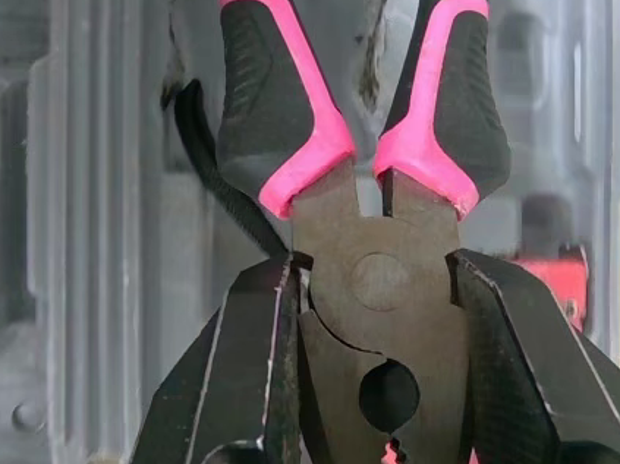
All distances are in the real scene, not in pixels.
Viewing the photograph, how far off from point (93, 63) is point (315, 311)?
0.09 meters

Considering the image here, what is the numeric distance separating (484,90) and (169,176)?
7.3 cm

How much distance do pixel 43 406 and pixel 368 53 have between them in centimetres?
11.8

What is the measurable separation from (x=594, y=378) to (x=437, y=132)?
0.04 meters

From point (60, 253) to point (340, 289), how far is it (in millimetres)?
76

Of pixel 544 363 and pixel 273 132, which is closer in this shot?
pixel 544 363

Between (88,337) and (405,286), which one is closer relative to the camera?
(405,286)

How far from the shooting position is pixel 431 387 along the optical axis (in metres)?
0.08

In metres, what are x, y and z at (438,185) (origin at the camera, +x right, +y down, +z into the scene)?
(0.020, -0.007, 0.089)

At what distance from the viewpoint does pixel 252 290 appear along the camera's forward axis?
0.259 ft

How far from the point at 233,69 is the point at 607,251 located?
0.11 meters

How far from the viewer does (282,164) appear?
3.48 inches

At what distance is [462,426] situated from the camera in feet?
0.26

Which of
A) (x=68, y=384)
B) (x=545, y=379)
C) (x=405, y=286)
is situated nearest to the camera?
(x=545, y=379)

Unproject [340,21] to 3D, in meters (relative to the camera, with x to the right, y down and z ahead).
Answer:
(0.008, -0.053, 0.143)

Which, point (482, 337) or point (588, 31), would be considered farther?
point (588, 31)

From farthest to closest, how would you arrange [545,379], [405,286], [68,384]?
[68,384]
[405,286]
[545,379]

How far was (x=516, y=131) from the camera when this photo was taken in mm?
149

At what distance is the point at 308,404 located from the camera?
0.08 meters

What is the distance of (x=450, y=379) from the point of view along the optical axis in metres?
0.08

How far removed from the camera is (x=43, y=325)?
13.5cm

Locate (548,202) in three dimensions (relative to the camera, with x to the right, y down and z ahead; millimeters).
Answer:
(62, -8, 149)

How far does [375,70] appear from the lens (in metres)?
0.14
